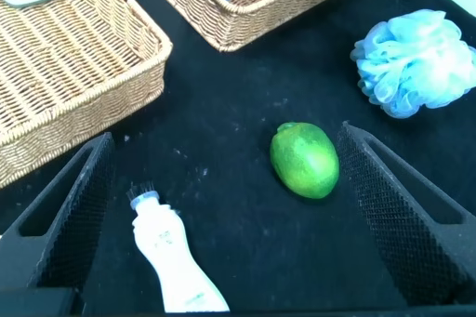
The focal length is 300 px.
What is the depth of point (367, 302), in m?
0.289
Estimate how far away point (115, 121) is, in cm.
32.3
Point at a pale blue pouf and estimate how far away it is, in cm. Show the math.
Location: (420, 61)
Opposite edges: (404, 15), (433, 108)
Apparent size = sqrt((433 - 404)**2 + (108 - 15)**2) = 97 px
True size ~ 12.1 cm
Distance = focal length * true size / apparent size = 300 * 12.1 / 97 = 37.4 cm
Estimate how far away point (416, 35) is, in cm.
35.8
